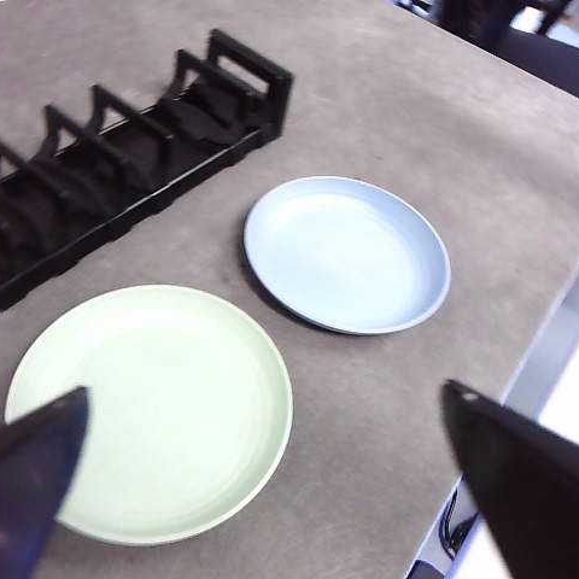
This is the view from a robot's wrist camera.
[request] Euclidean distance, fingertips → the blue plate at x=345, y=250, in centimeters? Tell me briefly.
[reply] 43.4 cm.
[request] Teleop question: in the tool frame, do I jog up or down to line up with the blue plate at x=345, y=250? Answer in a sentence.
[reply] For pointing at the blue plate at x=345, y=250, the required vertical shift in gripper coordinates is down.
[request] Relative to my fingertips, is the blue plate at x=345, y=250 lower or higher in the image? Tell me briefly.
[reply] The blue plate at x=345, y=250 is higher in the image.
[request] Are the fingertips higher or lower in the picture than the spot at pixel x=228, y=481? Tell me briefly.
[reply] The fingertips are higher in the picture.
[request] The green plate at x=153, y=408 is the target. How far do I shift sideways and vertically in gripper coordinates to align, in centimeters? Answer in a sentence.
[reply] It's 8.6 cm left and 15.6 cm down in the gripper's frame.
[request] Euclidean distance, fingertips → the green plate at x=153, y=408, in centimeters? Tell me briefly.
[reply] 30.0 cm.
